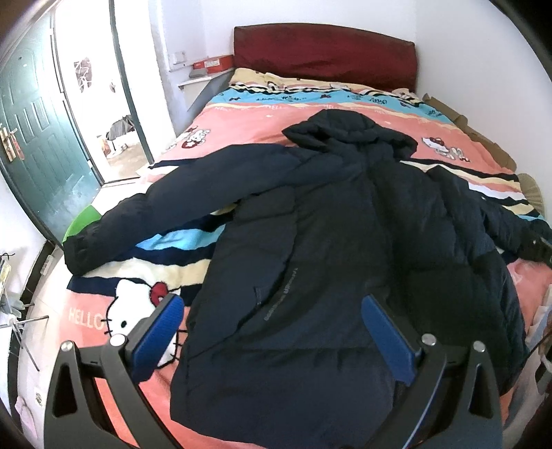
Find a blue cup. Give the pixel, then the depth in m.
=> No blue cup visible.
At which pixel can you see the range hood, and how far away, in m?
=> Range hood not visible.
Which of these two is further from the camera: the point at <397, 77>, the hood?
=> The point at <397, 77>.
At which pixel can you see a dark red headboard, and how far away, in m?
=> <324, 52>, 1.100m
Determine whether the point at <197, 104> is positioned at a distance of less than 2.7m from the camera. Answer yes or no.
=> Yes.
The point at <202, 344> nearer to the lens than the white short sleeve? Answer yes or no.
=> White short sleeve not found.
